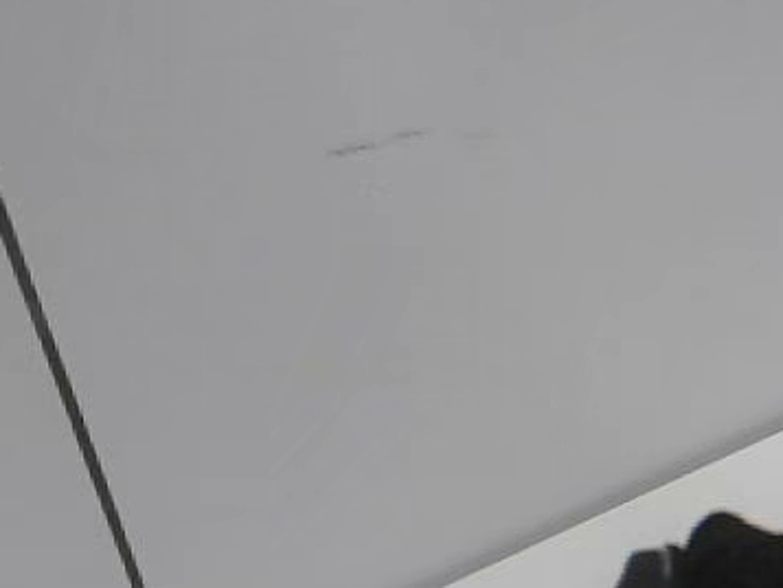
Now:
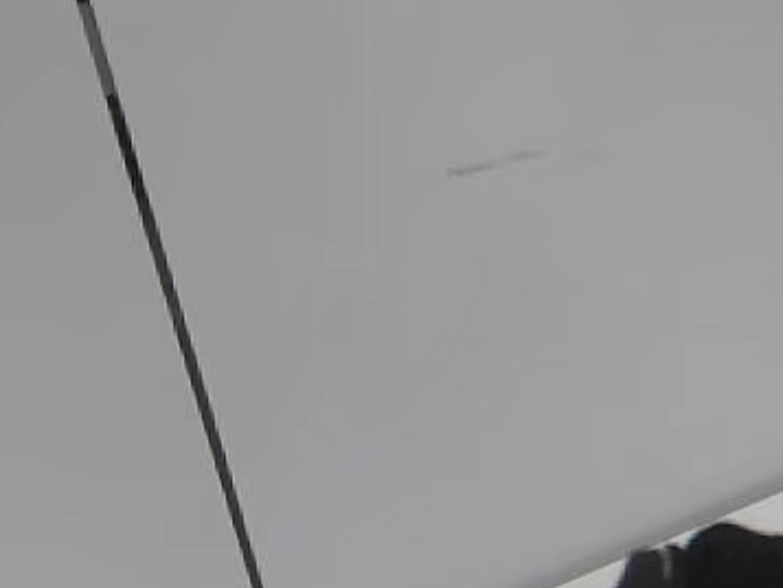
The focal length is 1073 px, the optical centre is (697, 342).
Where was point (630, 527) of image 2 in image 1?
[540, 513]
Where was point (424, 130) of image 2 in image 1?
[299, 107]
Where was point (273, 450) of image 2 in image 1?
[149, 449]
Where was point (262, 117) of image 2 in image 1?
[119, 96]
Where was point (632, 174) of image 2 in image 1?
[526, 150]
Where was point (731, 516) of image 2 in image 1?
[643, 498]
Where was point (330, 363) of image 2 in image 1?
[208, 355]
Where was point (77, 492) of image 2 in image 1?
out of view
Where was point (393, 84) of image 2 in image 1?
[263, 59]
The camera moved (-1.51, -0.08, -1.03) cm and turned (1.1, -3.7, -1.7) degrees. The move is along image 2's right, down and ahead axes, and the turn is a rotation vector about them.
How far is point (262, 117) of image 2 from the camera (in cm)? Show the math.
Same point in image 1: (119, 96)
Lens distortion: small
Corrected for the turn = (119, 96) rotated by (-1.1, 3.7, 1.7) degrees = (215, 110)
Shift in x = 215 - 262 = -47 px
Pixels from centre = 215 - 697 = -482 px
Depth = (focal length * move right - pixels from centre * move ahead) / shift = (1073 * (-1.51) - (-482) * (-1.03)) / (-47) = (-1620.23 - 496.46) / (-47) = -2116.69 / (-47) = 45.0 cm
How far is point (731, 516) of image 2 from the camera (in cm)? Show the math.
Same point in image 1: (643, 498)
Lens distortion: small
Corrected for the turn = (643, 498) rotated by (-1.1, 3.7, 1.7) degrees = (707, 518)
Shift in x = 707 - 731 = -24 px
Pixels from centre = 707 - 697 = 10 px
Depth = (focal length * move right - pixels from centre * move ahead) / shift = (1073 * (-1.51) - 10 * (-1.03)) / (-24) = (-1620.23 - (-10.3)) / (-24) = -1609.93 / (-24) = 67.1 cm
